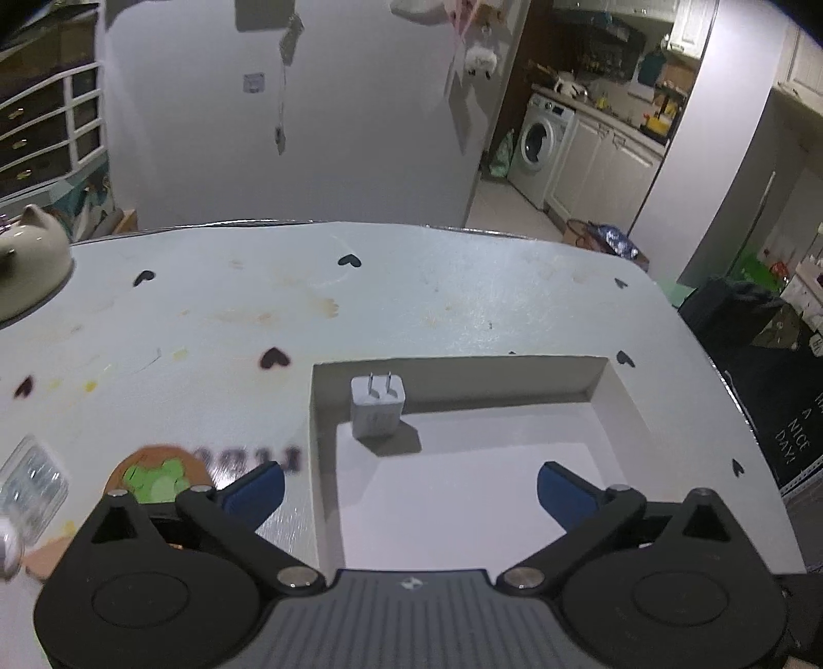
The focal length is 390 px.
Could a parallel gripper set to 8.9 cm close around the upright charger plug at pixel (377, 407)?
yes
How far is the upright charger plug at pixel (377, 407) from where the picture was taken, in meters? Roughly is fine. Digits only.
0.26
